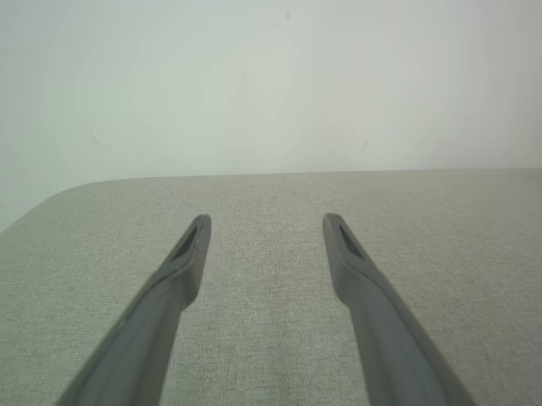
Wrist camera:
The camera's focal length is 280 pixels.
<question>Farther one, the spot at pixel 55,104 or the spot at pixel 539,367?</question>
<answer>The spot at pixel 55,104.</answer>
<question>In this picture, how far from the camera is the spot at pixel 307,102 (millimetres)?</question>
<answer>About 590 mm.</answer>
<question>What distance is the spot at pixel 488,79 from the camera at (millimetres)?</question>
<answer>About 598 mm.</answer>
